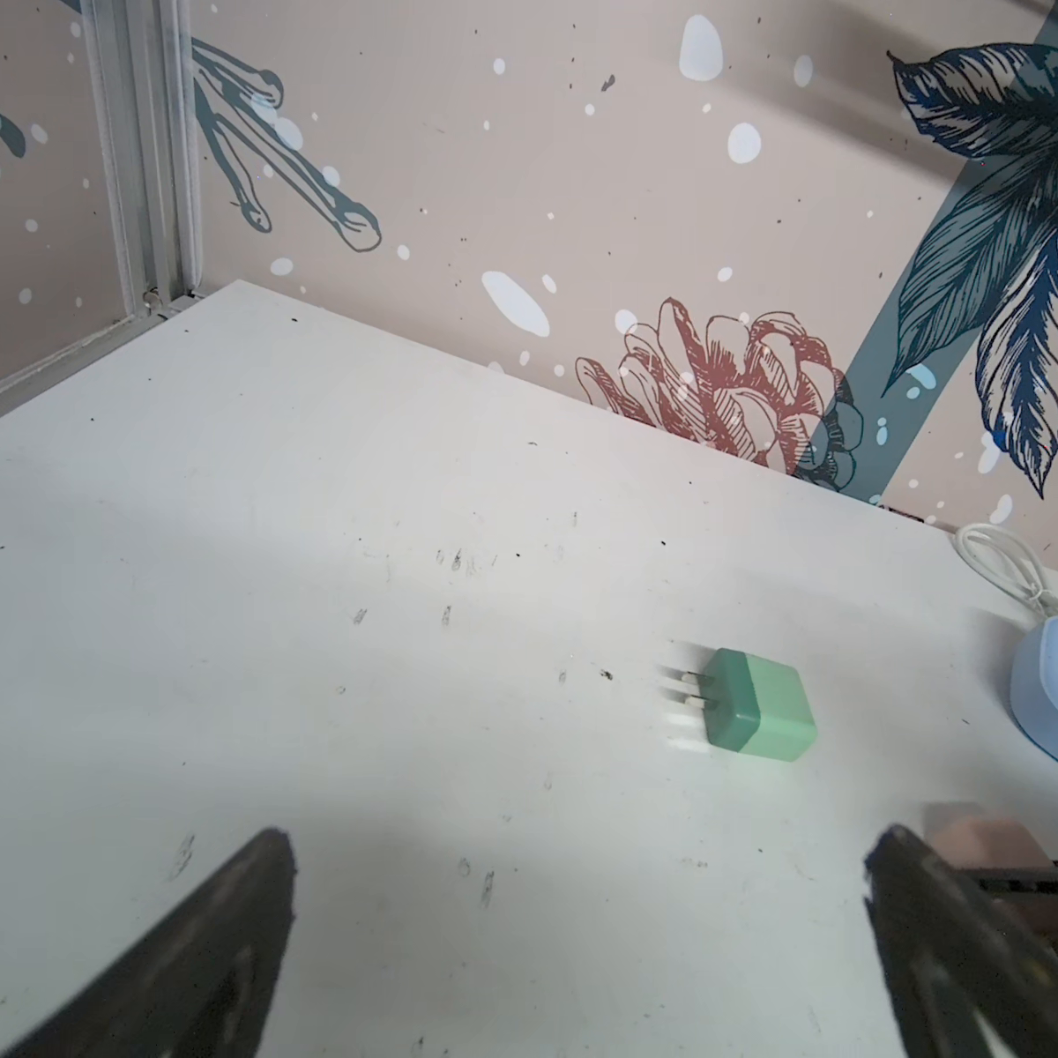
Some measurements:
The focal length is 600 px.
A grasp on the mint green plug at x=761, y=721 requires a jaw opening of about 0.052 meters.
